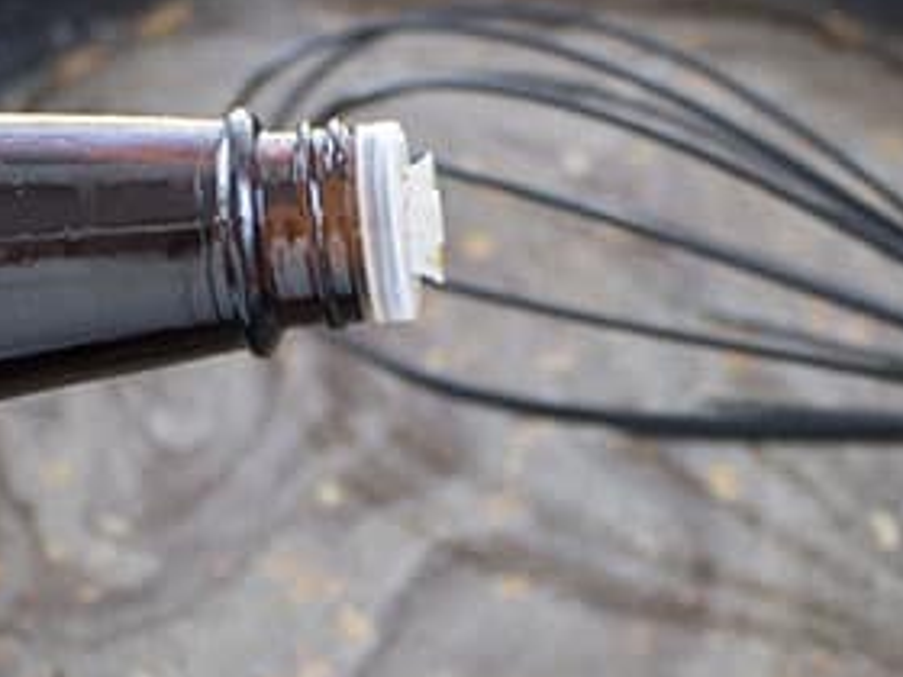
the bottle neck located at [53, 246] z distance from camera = 332 mm
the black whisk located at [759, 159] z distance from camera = 491 mm
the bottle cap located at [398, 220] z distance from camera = 333 mm
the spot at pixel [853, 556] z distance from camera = 453 mm
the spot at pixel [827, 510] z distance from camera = 457 mm
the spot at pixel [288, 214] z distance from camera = 331 mm
